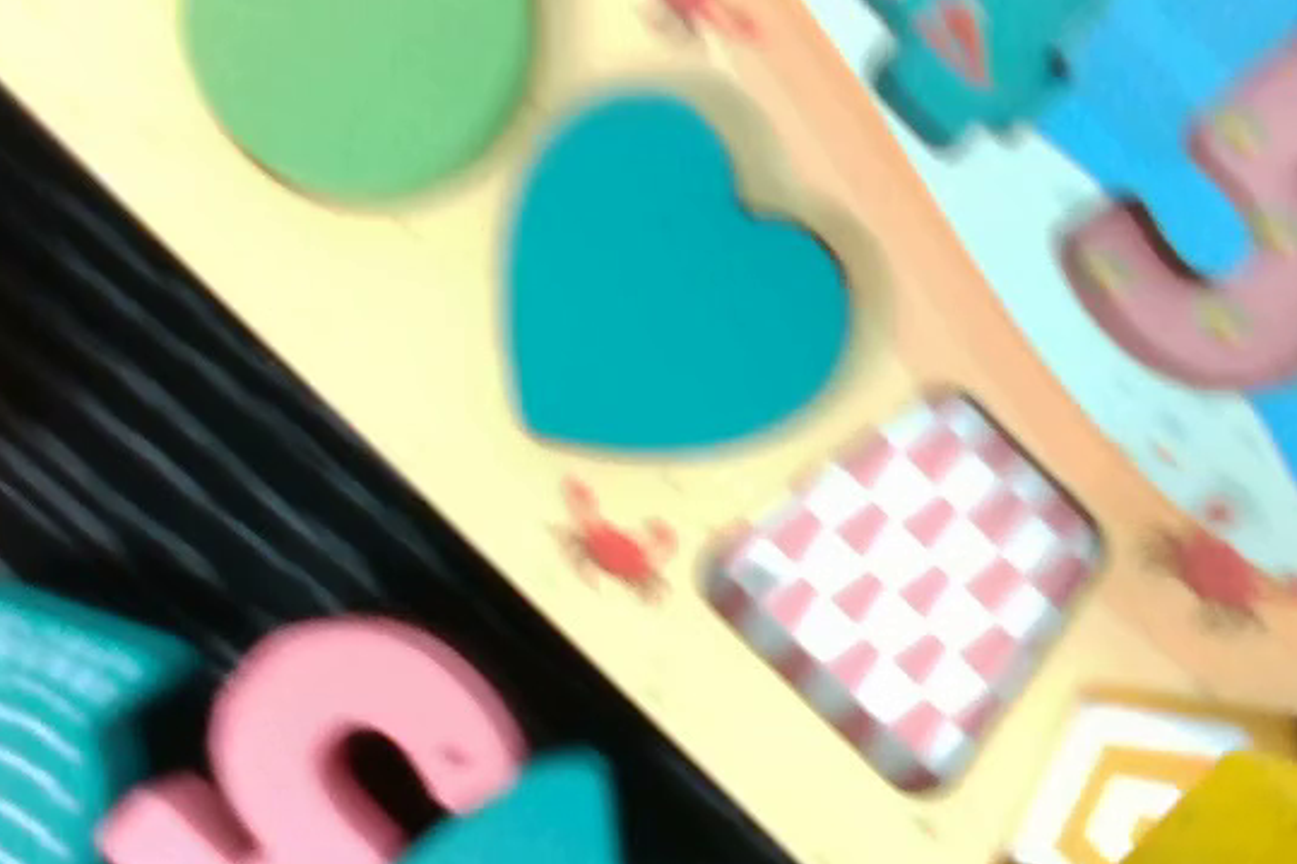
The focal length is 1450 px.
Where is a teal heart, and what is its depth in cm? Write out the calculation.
Position in the image: (679, 318)
Opposite edges: (678, 99), (678, 448)
Apparent size = 448 - 99 = 349 px
True size ≈ 3.5 cm
Distance from the camera = focal length · true size / apparent size = 1450 · 3.5 / 349 = 14.5 cm
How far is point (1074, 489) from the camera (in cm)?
15.3
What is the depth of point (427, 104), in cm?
14.8
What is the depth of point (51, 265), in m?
0.156
